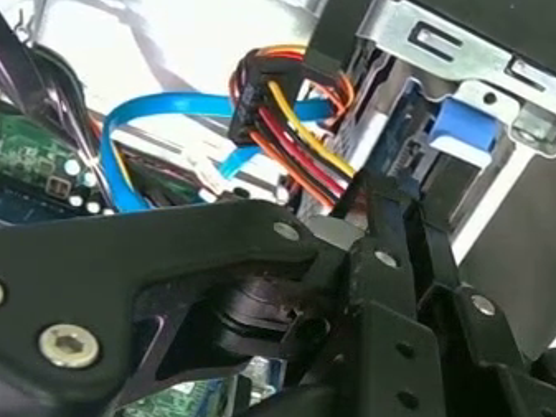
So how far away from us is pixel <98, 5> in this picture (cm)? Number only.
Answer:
32.4
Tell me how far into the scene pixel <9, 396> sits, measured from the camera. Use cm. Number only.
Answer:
6.6
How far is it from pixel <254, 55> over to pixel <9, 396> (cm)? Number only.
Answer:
12.7
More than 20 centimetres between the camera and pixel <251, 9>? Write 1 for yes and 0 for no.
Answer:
1
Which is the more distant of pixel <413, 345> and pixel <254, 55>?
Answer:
pixel <254, 55>
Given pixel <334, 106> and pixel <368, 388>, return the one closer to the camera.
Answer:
pixel <368, 388>
